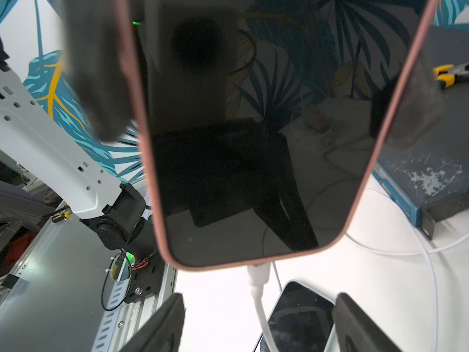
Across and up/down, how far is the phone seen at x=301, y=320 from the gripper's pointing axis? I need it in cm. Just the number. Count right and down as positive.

5.1, 16.0

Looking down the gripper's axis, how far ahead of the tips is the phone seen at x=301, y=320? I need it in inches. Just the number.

3.7

